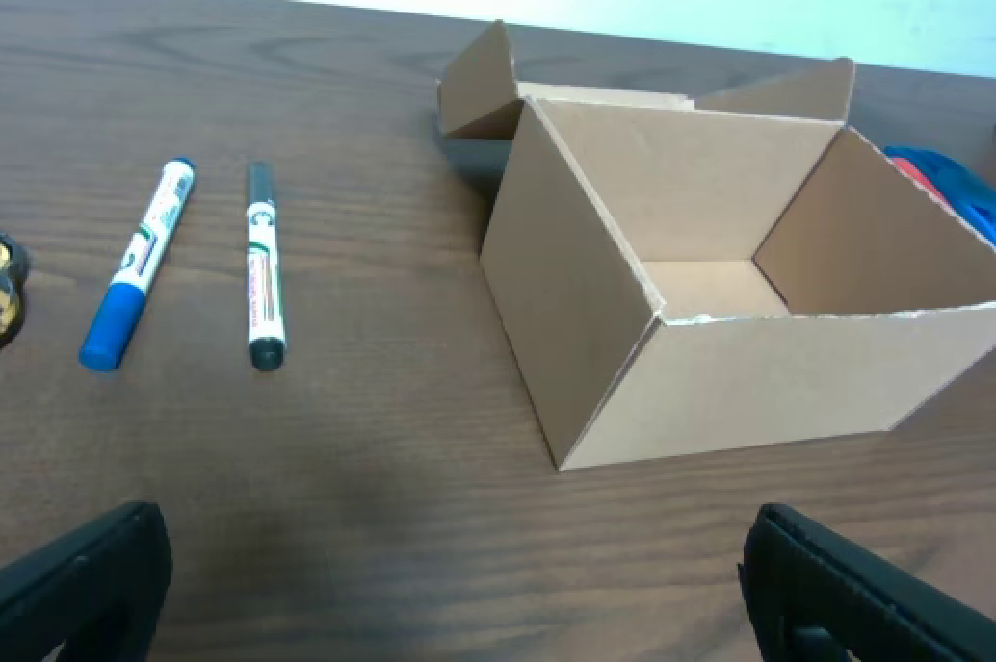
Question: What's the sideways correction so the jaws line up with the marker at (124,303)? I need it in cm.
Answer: Probably 13.9 centimetres to the left.

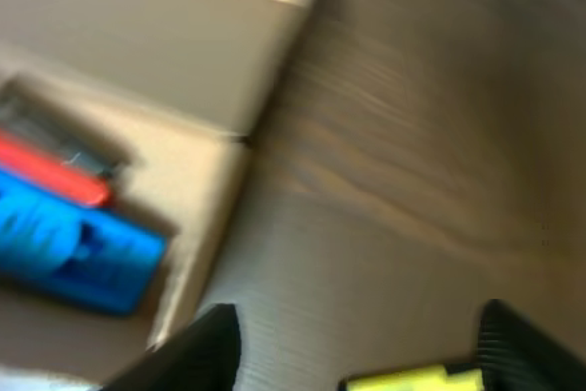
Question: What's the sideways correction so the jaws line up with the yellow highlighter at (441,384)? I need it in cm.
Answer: Probably 6.6 centimetres to the right.

